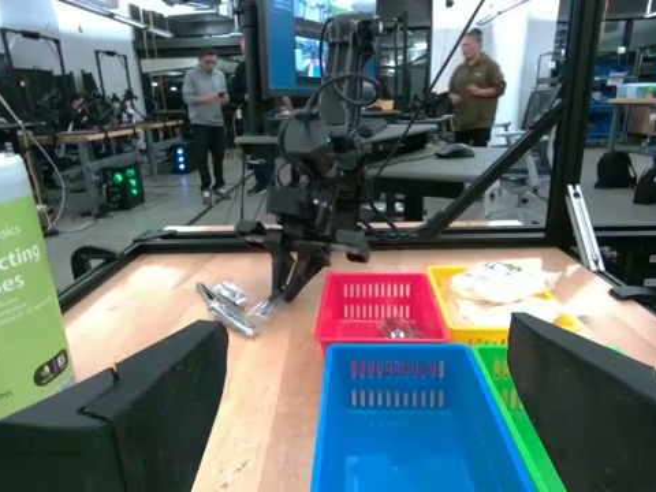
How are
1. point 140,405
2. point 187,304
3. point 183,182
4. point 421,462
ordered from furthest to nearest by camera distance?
point 183,182, point 187,304, point 421,462, point 140,405

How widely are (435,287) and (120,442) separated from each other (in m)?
0.440

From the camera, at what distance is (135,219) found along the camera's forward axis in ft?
11.738

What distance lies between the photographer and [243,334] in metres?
0.521

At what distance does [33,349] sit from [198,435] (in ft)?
1.184

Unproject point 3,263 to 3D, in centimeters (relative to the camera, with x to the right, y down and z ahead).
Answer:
(-24.8, 1.3, 33.2)

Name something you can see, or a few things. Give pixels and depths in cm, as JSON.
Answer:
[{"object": "red basket", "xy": [380, 306], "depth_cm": 54.2}, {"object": "blue basket", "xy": [405, 412], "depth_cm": 38.4}]

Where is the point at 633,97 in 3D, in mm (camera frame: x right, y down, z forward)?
(2807, -1363, 4061)

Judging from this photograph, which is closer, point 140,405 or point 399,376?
point 140,405

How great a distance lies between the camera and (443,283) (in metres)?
0.498

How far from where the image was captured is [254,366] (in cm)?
45.8

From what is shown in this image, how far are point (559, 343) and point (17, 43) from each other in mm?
4903

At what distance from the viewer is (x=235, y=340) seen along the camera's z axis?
510mm

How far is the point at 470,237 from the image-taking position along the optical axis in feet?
2.594

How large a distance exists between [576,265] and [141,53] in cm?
536.3

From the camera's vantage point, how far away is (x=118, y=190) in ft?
13.010

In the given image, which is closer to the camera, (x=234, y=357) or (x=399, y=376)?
(x=399, y=376)

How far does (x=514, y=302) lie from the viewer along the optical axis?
43.6 cm
